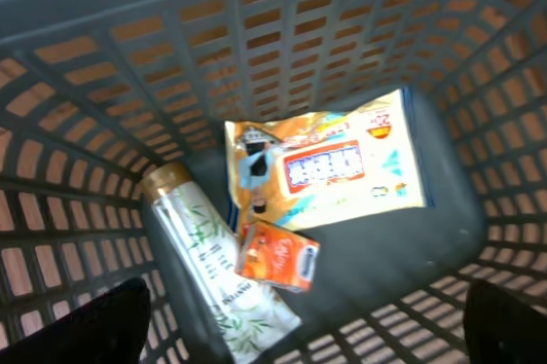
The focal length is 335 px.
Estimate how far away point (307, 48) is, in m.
0.27
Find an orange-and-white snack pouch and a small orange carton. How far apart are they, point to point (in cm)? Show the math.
Orange-and-white snack pouch: at (326, 163), depth ≈ 35.3 cm
Small orange carton: at (279, 255), depth ≈ 32.7 cm
Gap in the image plane ≈ 10.4 cm
Depth gap = 35.3 − 32.7 = 2.6 cm
Distance = √(gap in the image plane² + depth gap²) = √(10.4² + 2.6²) = 10.7 cm
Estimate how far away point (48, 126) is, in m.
0.21
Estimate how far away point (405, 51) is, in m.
0.34
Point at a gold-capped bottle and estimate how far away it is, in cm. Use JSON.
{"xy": [214, 272], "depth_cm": 32.3}
